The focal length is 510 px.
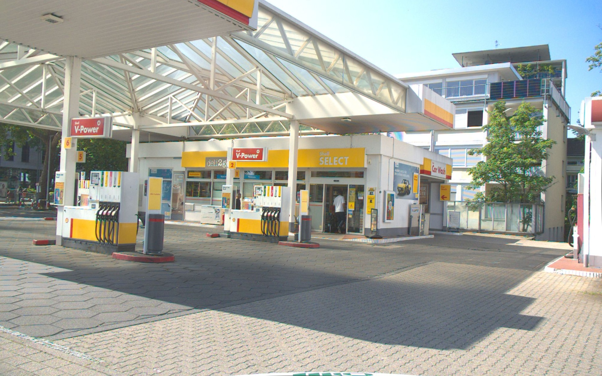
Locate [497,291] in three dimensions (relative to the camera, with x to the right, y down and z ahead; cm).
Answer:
(362, 192, 957)

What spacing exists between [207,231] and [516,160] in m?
19.7

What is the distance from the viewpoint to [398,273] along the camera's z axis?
11833mm

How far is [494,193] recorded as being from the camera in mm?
37970

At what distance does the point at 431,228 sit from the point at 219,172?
13.3 m

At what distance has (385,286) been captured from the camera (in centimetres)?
949

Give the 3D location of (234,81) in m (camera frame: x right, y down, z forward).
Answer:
(-3.19, -4.40, 22.68)

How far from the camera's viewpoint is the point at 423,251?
17117mm

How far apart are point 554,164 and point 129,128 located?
30.1 metres

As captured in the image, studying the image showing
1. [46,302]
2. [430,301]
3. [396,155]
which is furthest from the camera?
[396,155]

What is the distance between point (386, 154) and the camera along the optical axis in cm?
2209

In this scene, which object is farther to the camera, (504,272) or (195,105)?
(195,105)

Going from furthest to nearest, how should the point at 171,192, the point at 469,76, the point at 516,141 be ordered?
the point at 469,76
the point at 516,141
the point at 171,192

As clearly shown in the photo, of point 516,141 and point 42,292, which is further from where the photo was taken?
point 516,141

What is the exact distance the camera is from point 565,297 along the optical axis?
366 inches

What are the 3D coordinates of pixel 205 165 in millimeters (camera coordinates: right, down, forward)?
(-5353, -960, 26862)

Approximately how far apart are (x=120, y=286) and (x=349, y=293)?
12.0 feet

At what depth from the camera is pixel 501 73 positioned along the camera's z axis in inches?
1575

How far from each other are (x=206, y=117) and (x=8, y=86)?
34.0 feet

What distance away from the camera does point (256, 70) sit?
811 inches

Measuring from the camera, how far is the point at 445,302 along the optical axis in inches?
319

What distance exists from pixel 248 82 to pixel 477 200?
19.2 meters

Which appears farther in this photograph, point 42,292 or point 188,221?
point 188,221
